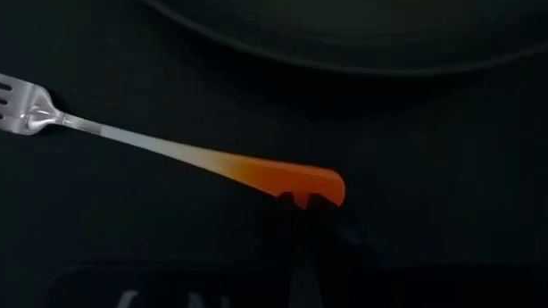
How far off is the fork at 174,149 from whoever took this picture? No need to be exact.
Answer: 11 centimeters, roughly.
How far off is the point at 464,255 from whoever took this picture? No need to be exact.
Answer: 11 centimeters, roughly.
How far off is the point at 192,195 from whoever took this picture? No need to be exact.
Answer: 11 centimeters, roughly.
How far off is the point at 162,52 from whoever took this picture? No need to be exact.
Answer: 12 centimeters, roughly.
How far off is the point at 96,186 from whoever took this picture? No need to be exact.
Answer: 11 centimeters, roughly.
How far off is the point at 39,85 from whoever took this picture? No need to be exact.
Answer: 12 centimeters, roughly.
